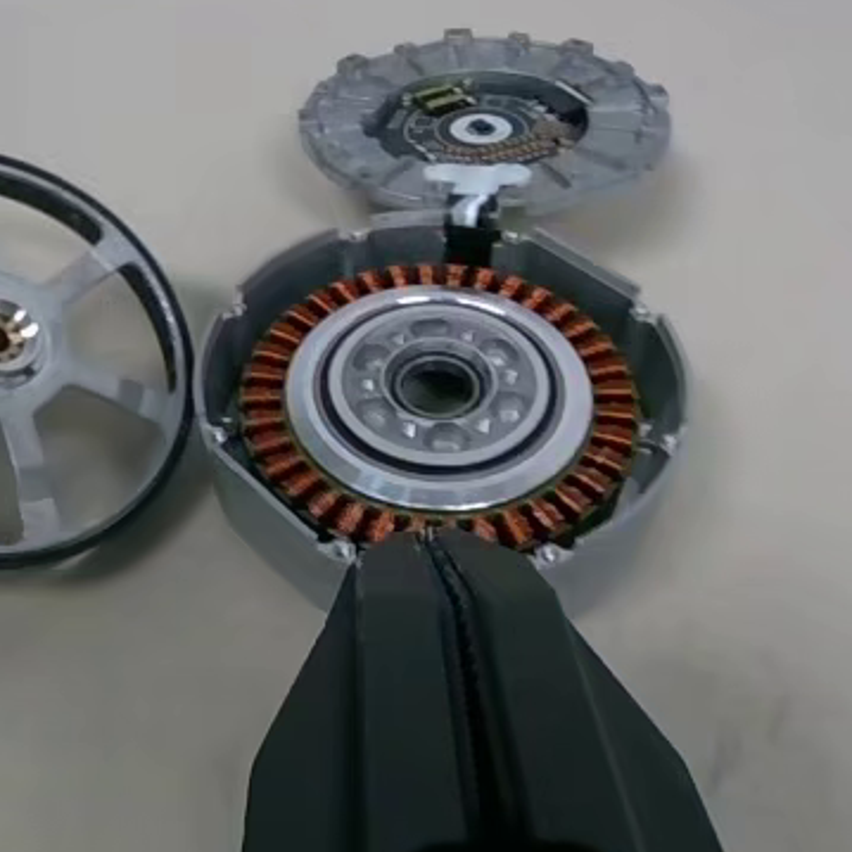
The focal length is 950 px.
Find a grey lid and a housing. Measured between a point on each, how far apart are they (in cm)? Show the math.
Grey lid: pixel (482, 115), depth ≈ 24.2 cm
Housing: pixel (440, 397), depth ≈ 17.9 cm
Gap across the image ≈ 8.1 cm
Depth gap = 24.2 - 17.9 = 6.3 cm
Straight-line distance = √(gap across the image² + depth gap²) = √(8.1² + 6.3²) = 10.3 cm
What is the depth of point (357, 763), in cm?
6.3
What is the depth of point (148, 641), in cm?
17.3
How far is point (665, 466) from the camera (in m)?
0.161
